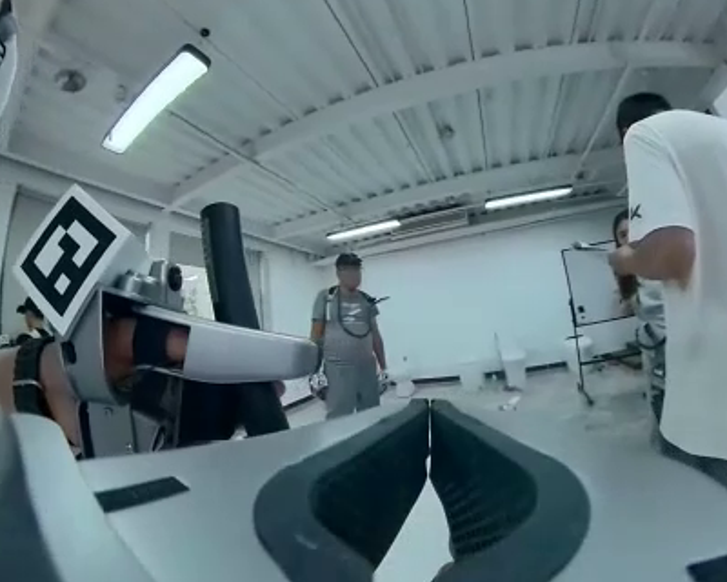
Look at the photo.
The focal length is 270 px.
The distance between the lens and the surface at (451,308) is 4.54 m.
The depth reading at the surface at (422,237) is 4.46 m.
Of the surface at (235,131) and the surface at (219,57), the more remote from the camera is the surface at (235,131).
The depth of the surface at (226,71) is 1.51 m.
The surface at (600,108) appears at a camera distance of 1.63 m.
